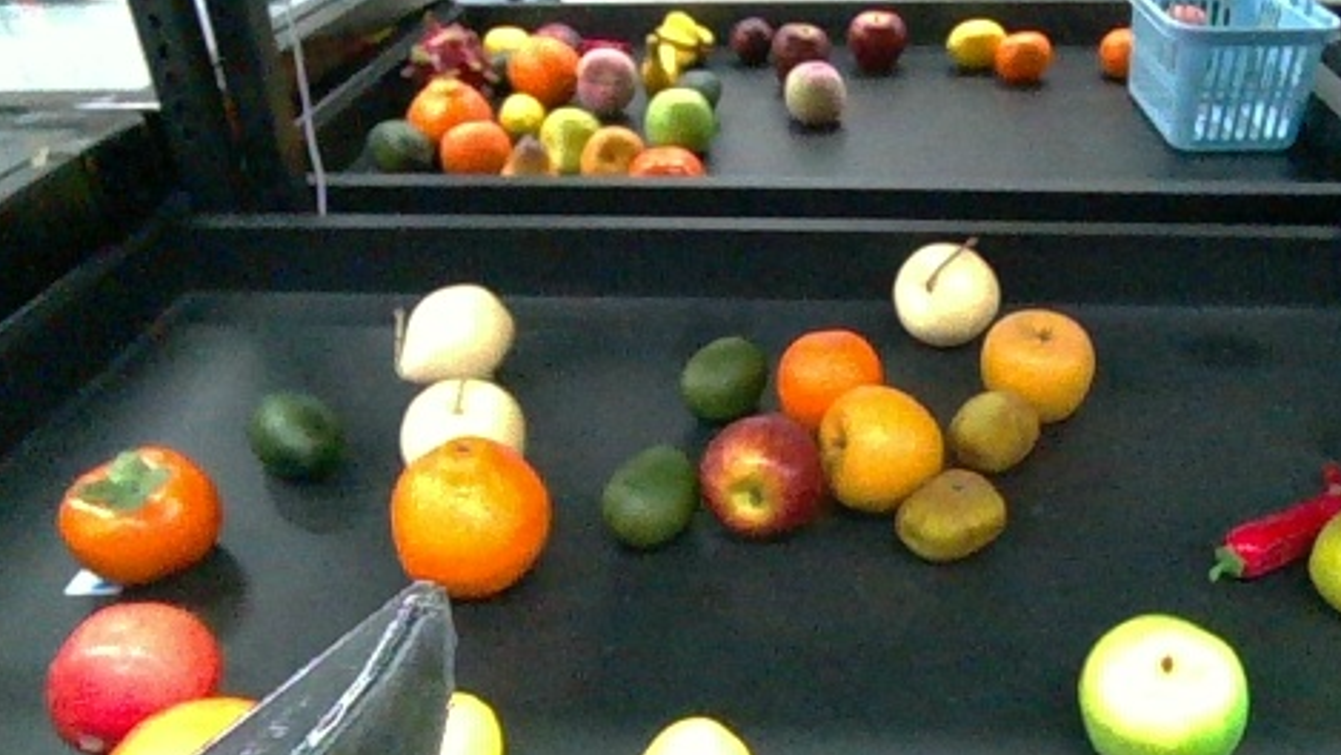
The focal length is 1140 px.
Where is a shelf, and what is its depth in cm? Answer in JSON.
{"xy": [842, 633], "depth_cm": 68.2}
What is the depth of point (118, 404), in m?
0.899
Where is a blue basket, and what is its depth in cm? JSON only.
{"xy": [1228, 55], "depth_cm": 131.6}
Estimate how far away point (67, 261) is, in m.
0.917
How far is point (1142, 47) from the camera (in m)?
1.466
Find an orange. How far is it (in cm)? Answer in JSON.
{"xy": [473, 510], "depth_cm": 66.9}
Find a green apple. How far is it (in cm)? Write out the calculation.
Pixel: (1162, 699)
Edge pixels: (1085, 664), (1239, 741)
Span in pixels = √((1239 − 1085)² + (741 − 664)²) = 172 px
Physical span ≈ 8.1 cm
Depth = focal length × physical span / span in pixels = 1140 × 8.1 / 172 = 53.7 cm
